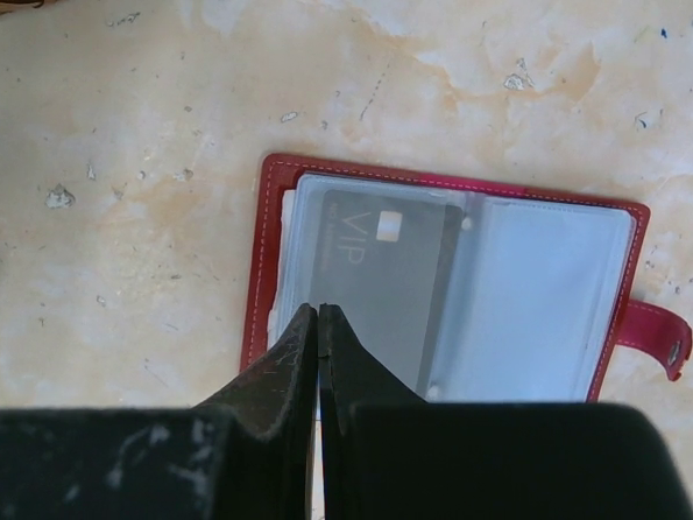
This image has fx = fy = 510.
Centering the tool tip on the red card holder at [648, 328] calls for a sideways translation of 0.138 meters to the right.
